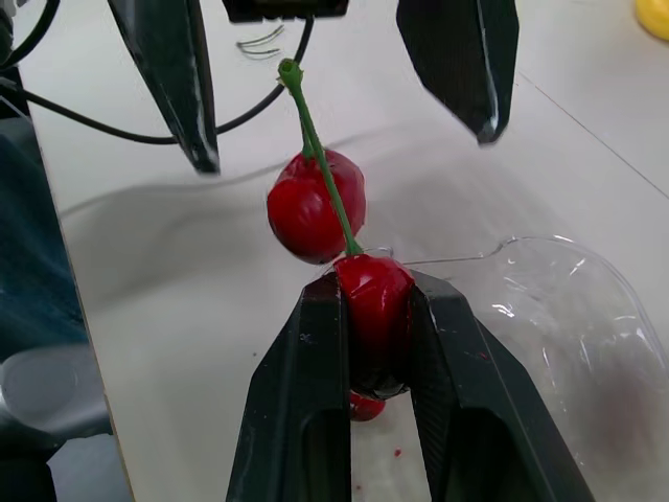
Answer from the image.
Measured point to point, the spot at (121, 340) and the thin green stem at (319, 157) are 221 millimetres apart.
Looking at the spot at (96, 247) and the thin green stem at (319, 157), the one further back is the spot at (96, 247).
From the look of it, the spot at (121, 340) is 259 millimetres from the camera.
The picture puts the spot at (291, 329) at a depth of 72 millimetres.
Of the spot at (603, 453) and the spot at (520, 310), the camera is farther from the spot at (520, 310).
